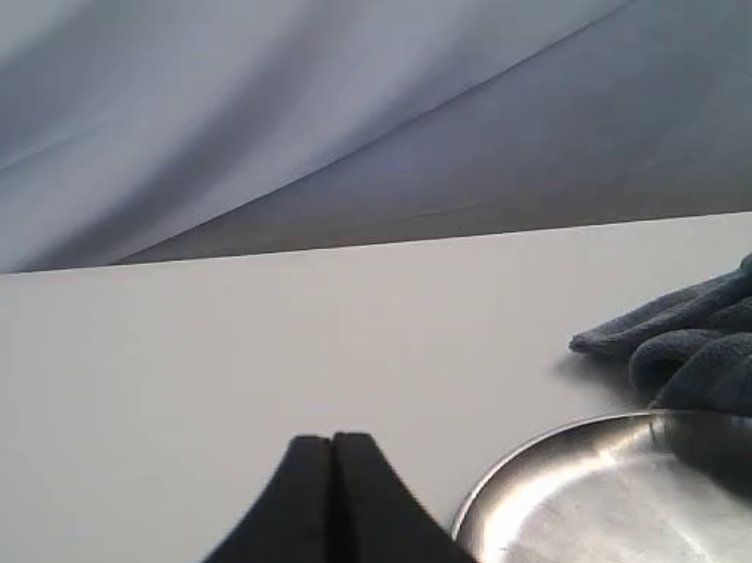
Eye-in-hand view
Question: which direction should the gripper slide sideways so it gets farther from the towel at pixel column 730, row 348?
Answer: left

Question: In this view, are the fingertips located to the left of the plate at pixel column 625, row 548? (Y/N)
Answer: Y

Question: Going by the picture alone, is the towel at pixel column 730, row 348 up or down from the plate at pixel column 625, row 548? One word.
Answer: up

